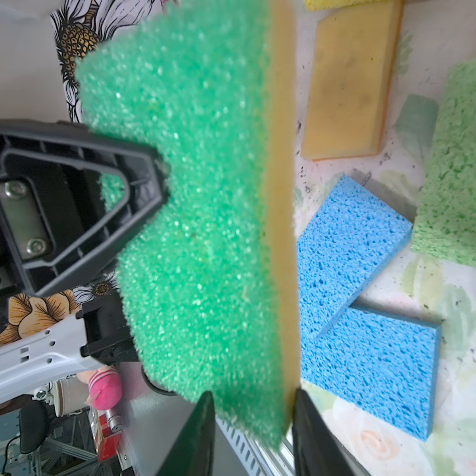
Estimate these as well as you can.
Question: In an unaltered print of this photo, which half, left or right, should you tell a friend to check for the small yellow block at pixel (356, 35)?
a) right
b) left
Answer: a) right

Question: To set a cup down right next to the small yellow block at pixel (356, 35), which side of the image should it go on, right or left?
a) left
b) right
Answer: b) right

